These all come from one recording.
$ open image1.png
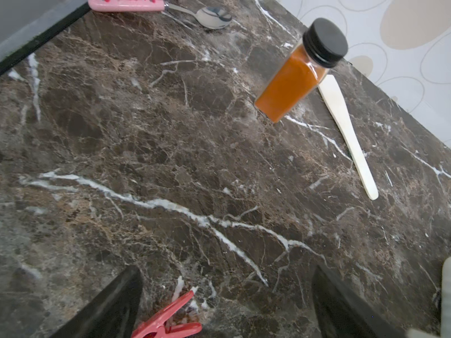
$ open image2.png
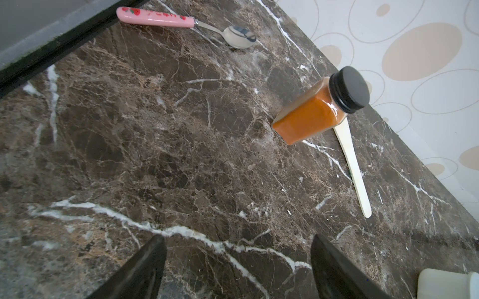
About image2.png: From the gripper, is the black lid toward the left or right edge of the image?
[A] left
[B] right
B
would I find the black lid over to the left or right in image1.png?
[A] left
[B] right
B
